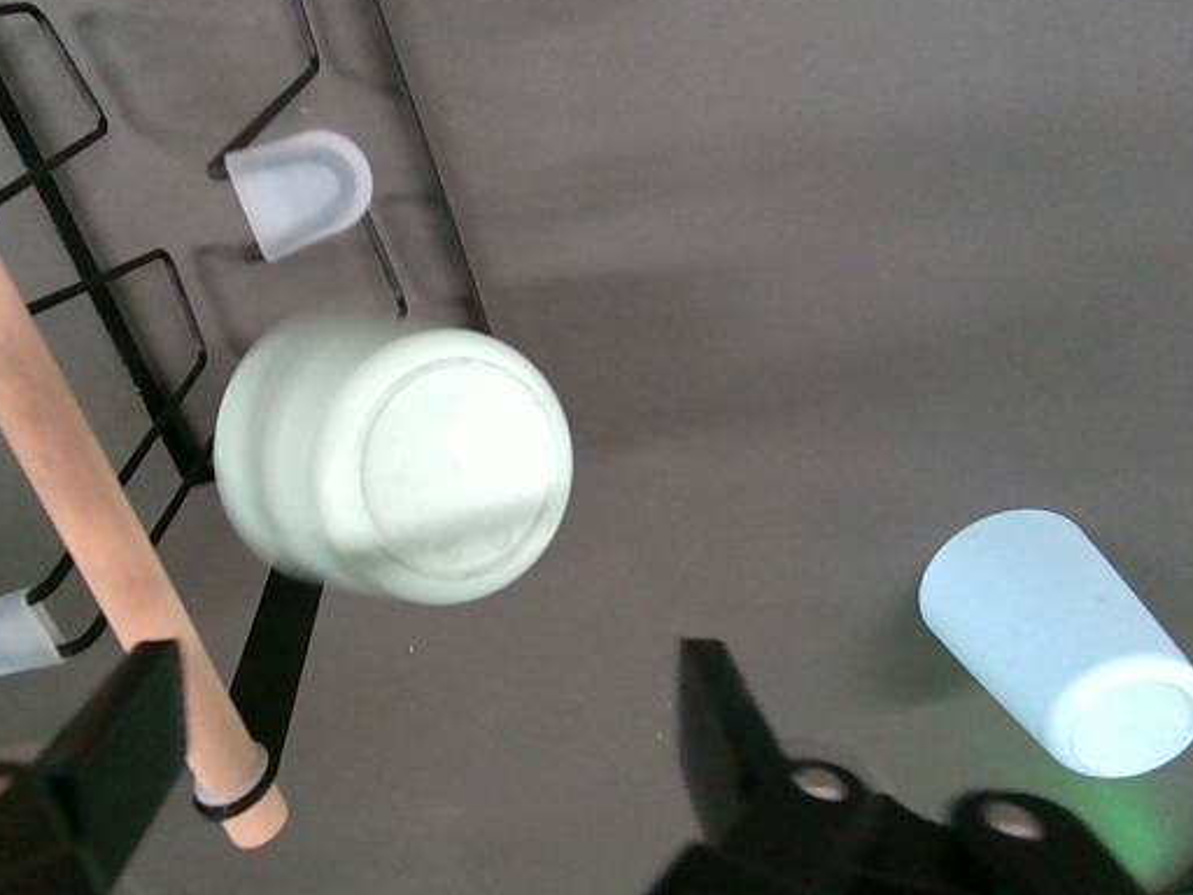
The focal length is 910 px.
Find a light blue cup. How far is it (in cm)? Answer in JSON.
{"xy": [1063, 642], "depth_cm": 32.7}
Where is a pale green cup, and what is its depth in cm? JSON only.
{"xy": [397, 460], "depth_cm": 18.6}
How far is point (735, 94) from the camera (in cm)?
31.1
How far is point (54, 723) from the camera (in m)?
0.410
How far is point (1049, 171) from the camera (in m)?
0.324
